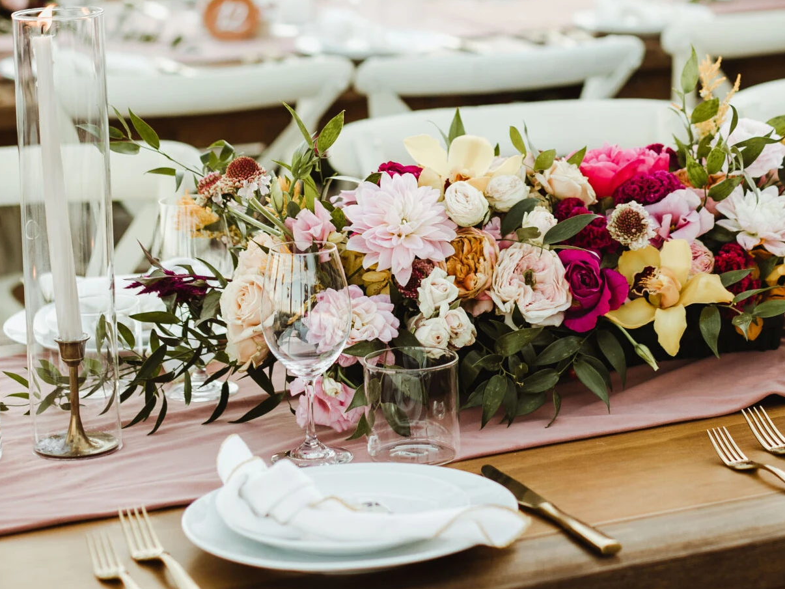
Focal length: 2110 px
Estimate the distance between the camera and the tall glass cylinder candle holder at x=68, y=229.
6.4 feet
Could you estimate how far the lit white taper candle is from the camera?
6.4 feet
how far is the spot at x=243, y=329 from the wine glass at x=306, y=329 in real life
0.4 feet
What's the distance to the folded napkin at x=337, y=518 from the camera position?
5.7 feet
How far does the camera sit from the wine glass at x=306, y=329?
6.1 feet
